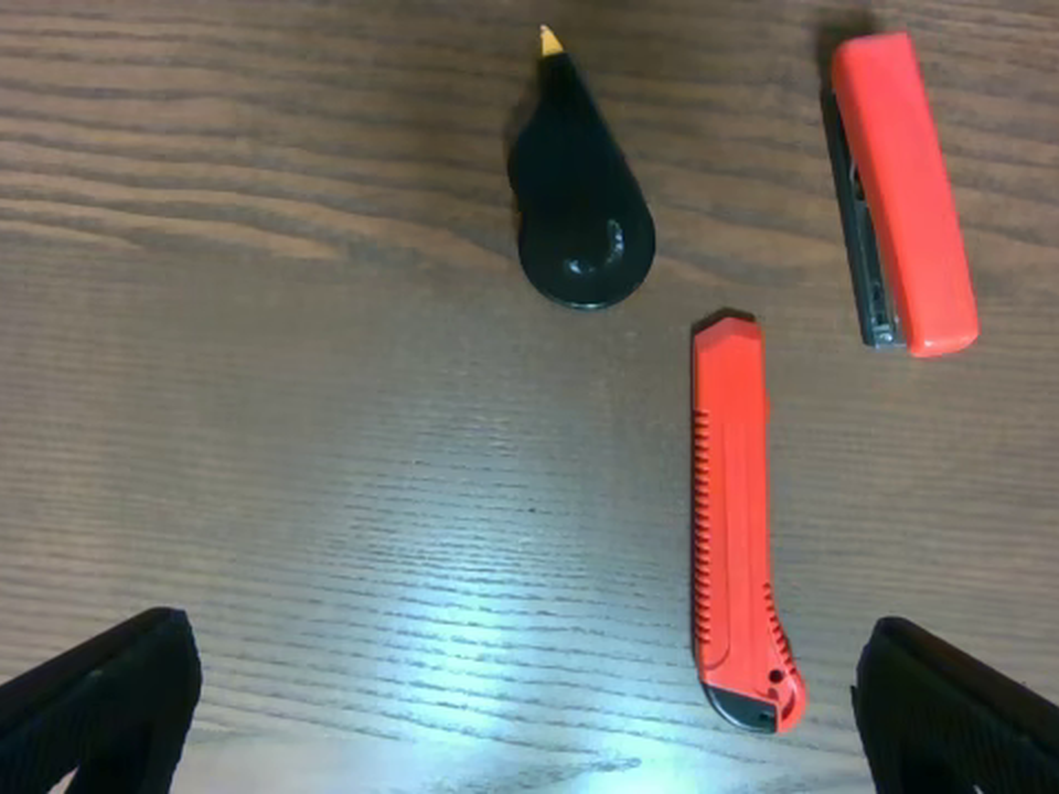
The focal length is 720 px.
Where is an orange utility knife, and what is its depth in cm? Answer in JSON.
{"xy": [740, 519], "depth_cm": 25.3}
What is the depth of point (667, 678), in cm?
27.0
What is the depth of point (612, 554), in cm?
26.7
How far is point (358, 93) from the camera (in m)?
0.26
